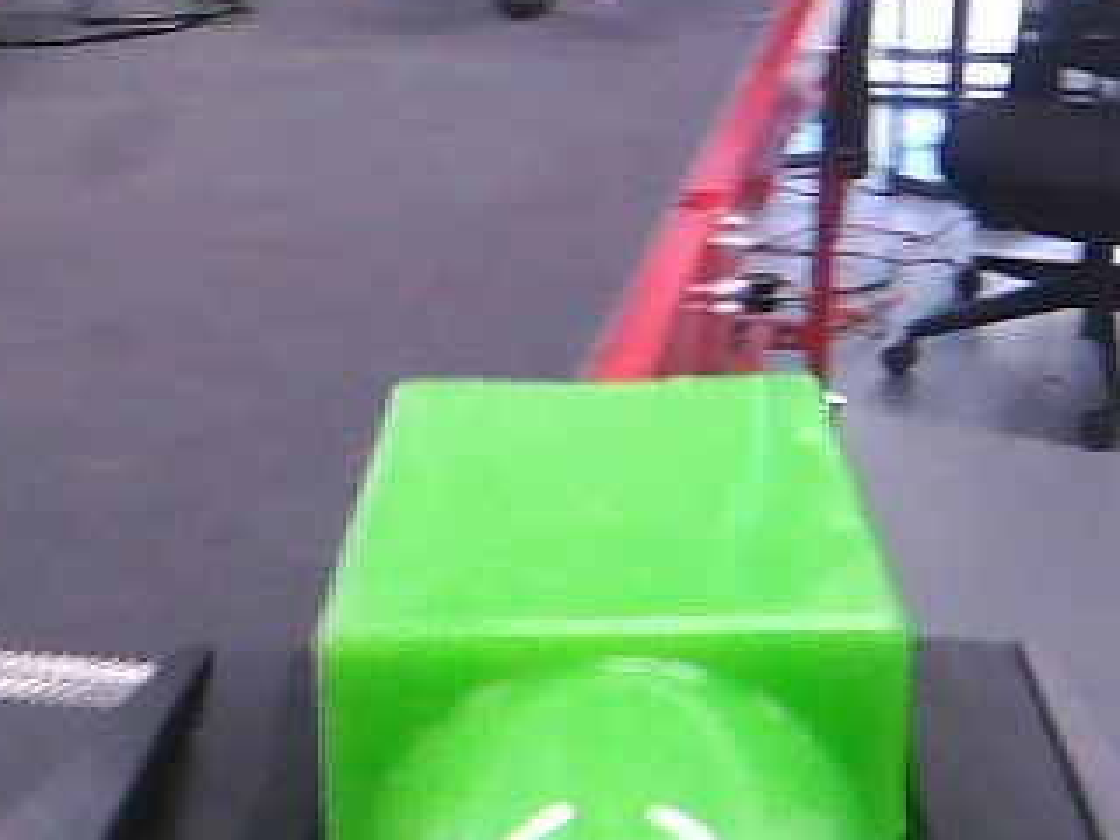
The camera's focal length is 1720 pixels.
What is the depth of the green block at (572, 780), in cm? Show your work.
Actual span ≈ 3.2 cm
Edges: (323, 783), (908, 777)
Span in the image = √((908 - 323)² + (783 - 777)²) = 585 px
Depth = focal length × actual span / span in the image = 1720 × 3.2 / 585 = 9.4 cm
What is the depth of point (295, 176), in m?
1.256
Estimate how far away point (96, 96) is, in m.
1.476
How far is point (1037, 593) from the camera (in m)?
2.042
